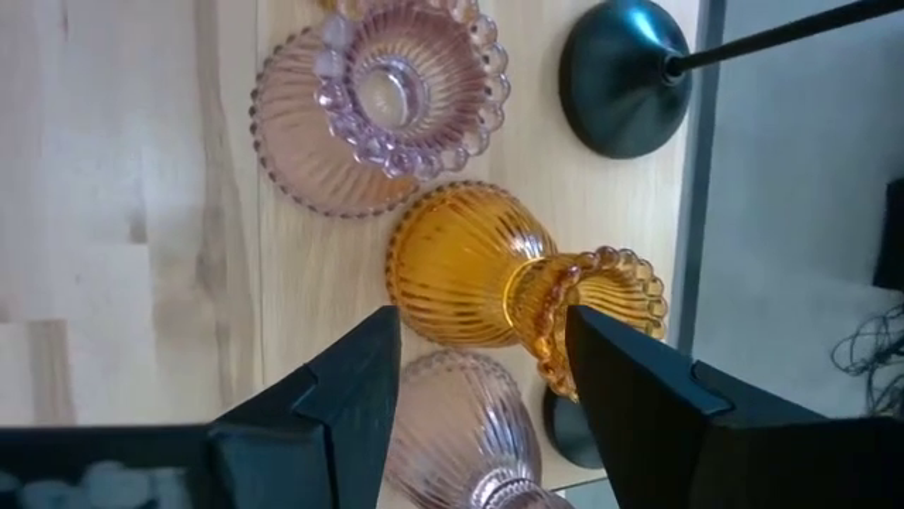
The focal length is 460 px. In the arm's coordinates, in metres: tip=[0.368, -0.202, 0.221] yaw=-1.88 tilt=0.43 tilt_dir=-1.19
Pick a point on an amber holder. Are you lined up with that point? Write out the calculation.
Amber holder: at (466, 269)
Where the gripper would land: (424, 291)
Offset right in the image ≈ 0.011 m
Offset up in the image ≈ 0.010 m
Image right, in the arm's axes = (cos(yaw), sin(yaw)) = (cos(-1.88), sin(-1.88)) = (-0.304, -0.953)
Image up, in the arm's axes = (-sin(yaw), cos(yaw)) = (0.953, -0.304)
Move = offset right × image right + offset up × image up = 0.011 × (-0.304, -0.953) + 0.010 × (0.953, -0.304) = (0.006, -0.014) m
Target = tip + move = (0.368, -0.202) + (0.006, -0.014) = (0.374, -0.216) m
Distance to move = √(0.006² + (-0.014)²) = 0.015 m
Lined up (within 0.02 m)? 0.015 < 0.02, so yes
